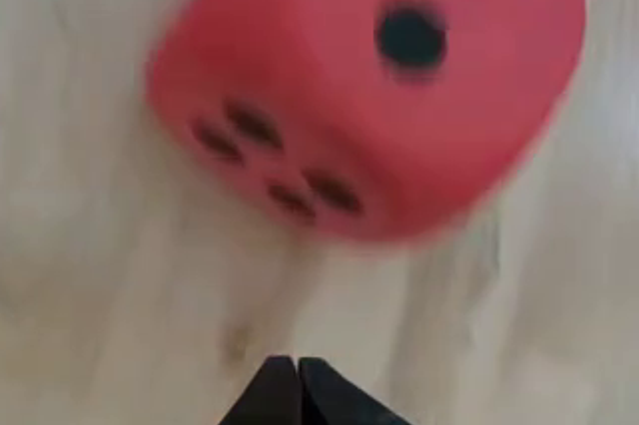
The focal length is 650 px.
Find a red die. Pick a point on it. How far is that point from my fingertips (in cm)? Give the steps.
Where the fingertips would meet: pixel (294, 380), depth ≈ 11.0 cm
Red die: pixel (370, 50), depth ≈ 12.4 cm
Forward = object depth - fingertip depth = 12.4 - 11.0 = 1.4 cm
Right of the fingertips ≈ 1.6 cm
Down from the fingertips ≈ -6.1 cm
Straight-line distance = sqrt(forward^2 + right^2 + down^2) = sqrt(1.4^2 + 1.6^2 + (-6.1)^2) = 6.5 cm
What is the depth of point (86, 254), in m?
0.186
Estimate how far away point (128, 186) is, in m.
0.190
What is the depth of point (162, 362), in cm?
19.4
